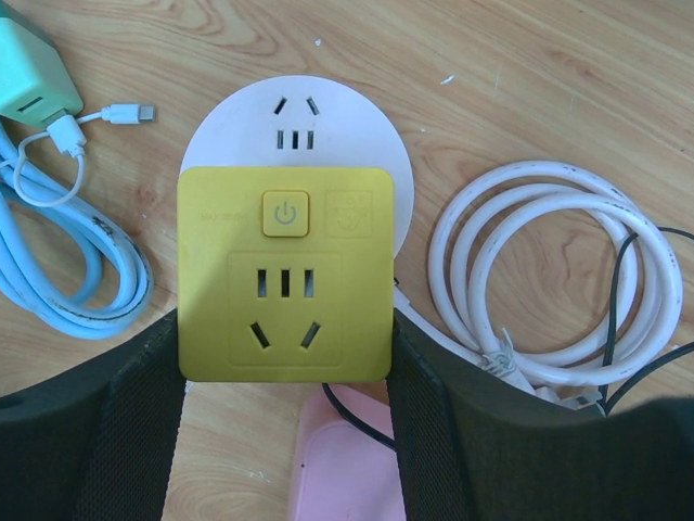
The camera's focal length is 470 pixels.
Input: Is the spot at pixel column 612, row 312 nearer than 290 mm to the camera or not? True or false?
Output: True
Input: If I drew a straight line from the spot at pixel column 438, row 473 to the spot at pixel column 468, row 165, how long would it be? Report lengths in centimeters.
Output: 16.6 cm
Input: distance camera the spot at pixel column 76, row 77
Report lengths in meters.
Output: 0.221 m
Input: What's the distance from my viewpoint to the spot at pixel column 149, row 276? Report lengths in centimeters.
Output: 21.2 cm
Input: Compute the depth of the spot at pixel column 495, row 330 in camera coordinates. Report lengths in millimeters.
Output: 226 mm
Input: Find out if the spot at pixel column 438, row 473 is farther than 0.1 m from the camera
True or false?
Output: False
